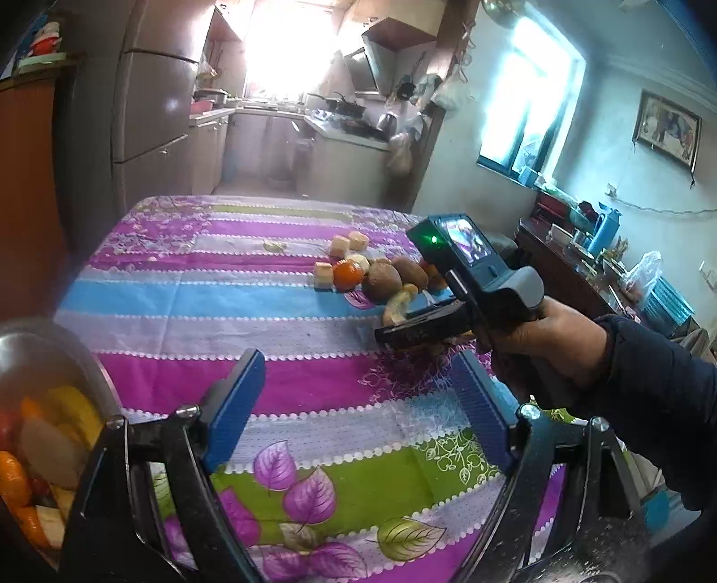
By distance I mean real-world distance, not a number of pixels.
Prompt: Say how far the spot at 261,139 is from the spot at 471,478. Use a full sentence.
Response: Between the spot at 261,139 and the spot at 471,478, the distance is 10.2 feet.

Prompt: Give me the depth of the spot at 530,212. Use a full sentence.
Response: The range from the camera to the spot at 530,212 is 6.3 feet.

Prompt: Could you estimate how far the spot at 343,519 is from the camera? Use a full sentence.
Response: Along the camera's viewing axis, the spot at 343,519 is 0.5 feet out.

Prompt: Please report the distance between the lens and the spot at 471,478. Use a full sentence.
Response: The camera is separated from the spot at 471,478 by 0.6 feet.

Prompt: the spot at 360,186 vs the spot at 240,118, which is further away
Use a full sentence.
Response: Given the spot at 360,186 and the spot at 240,118, the farther one from the lens is the spot at 240,118.

